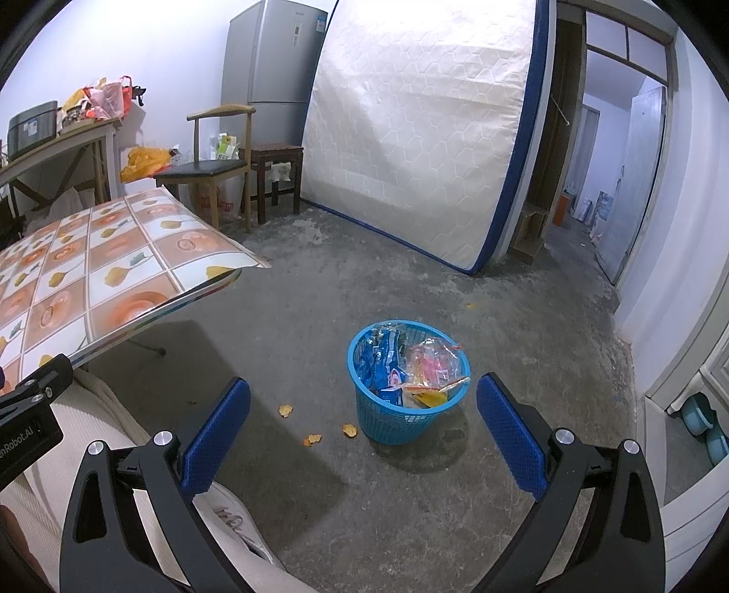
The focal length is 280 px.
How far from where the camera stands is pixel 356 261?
1.31 metres

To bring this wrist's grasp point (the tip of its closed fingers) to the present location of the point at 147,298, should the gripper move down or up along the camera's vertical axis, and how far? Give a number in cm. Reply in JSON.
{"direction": "up", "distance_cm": 4.0}

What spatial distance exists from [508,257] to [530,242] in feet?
1.11

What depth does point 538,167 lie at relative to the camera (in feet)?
5.85

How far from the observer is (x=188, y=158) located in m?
1.68

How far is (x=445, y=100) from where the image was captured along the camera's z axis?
1.09m

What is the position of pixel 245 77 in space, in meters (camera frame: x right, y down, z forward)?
(-0.823, -1.587, 1.389)

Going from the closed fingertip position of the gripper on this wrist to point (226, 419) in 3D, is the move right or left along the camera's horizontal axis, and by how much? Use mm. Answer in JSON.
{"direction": "left", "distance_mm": 51}

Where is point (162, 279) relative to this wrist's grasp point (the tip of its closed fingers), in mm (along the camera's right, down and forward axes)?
(-195, -58, 95)

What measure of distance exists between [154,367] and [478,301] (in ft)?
4.14

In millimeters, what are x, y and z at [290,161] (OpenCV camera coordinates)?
(-416, -822, 1465)

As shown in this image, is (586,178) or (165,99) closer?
(165,99)

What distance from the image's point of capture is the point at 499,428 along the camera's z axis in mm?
86

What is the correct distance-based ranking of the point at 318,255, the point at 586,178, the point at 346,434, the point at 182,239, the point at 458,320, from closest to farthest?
1. the point at 182,239
2. the point at 346,434
3. the point at 458,320
4. the point at 318,255
5. the point at 586,178

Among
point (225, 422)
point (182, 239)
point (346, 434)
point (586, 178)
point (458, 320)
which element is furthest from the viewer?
point (586, 178)

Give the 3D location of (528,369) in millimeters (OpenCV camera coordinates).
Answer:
(593, 239, 848)

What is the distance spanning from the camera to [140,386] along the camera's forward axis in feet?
1.96

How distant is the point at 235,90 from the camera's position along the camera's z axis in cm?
150.5

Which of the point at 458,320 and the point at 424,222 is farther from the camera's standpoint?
the point at 424,222

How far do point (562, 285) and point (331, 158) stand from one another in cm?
170.6

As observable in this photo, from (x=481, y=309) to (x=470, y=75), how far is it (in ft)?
3.75

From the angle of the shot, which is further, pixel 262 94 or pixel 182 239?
pixel 262 94

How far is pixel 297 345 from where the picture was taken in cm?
83.8

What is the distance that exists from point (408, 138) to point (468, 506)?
1.55 meters

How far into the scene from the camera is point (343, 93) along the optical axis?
56.66 inches

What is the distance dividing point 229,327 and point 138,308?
0.71 metres

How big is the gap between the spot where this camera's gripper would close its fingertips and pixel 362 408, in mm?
466
